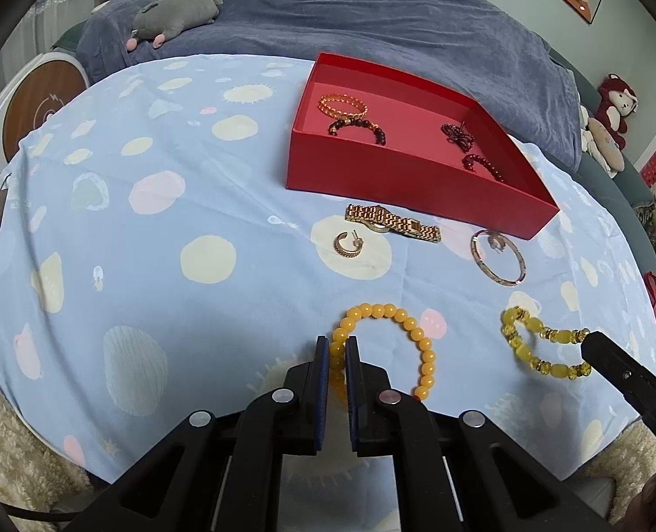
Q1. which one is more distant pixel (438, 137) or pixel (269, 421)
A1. pixel (438, 137)

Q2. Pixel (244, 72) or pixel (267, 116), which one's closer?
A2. pixel (267, 116)

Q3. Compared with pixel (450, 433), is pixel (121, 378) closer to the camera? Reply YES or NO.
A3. NO

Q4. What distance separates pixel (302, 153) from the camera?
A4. 16.0 centimetres

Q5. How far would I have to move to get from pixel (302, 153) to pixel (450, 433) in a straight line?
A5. 16.4 centimetres

